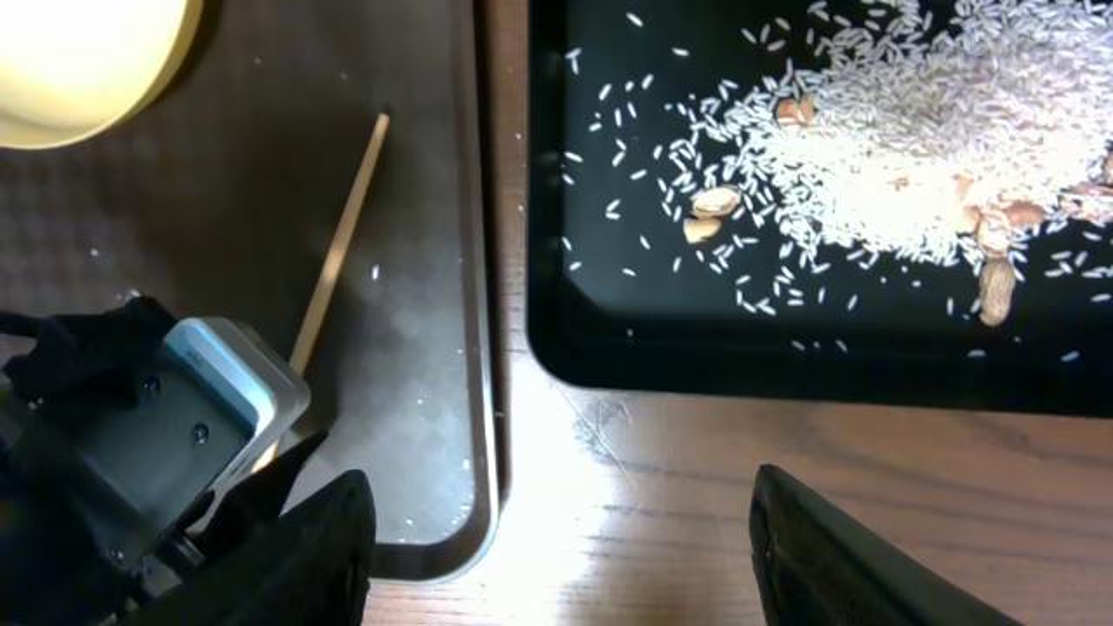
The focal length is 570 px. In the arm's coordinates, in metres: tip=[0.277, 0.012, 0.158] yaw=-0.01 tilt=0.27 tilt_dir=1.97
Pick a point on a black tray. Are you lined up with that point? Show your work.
Black tray: at (651, 331)
Where the gripper would land: (594, 321)
Error right in the image ≈ 0.026 m
Error up in the image ≈ -0.004 m
Image right, in the arm's axes = (cos(yaw), sin(yaw)) = (cos(-0.01), sin(-0.01)) = (1.000, -0.010)
Image up, in the arm's axes = (-sin(yaw), cos(yaw)) = (0.010, 1.000)
Move = error right × image right + error up × image up = 0.026 × (1.000, -0.010) + (-0.004) × (0.010, 1.000) = (0.026, -0.004) m
Target = tip + move = (0.277, 0.012) + (0.026, -0.004) = (0.303, 0.008) m
Distance to move = √(0.026² + (-0.004)²) = 0.026 m
Lined up (within 0.02 m)? 0.026 ≥ 0.02, so no
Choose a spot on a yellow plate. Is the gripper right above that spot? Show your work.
Yellow plate: at (91, 51)
Where the gripper would land: (594, 321)
Error right in the image ≈ -0.235 m
Error up in the image ≈ 0.123 m
Image right, in the arm's axes = (cos(yaw), sin(yaw)) = (cos(-0.01), sin(-0.01)) = (1.000, -0.010)
Image up, in the arm's axes = (-sin(yaw), cos(yaw)) = (0.010, 1.000)
Move = error right × image right + error up × image up = -0.235 × (1.000, -0.010) + 0.123 × (0.010, 1.000) = (-0.234, 0.125) m
Target = tip + move = (0.277, 0.012) + (-0.234, 0.125) = (0.043, 0.137) m
Distance to move = √((-0.234)² + 0.125²) = 0.265 m
Lined up (within 0.02 m)? 0.265 ≥ 0.02, so no
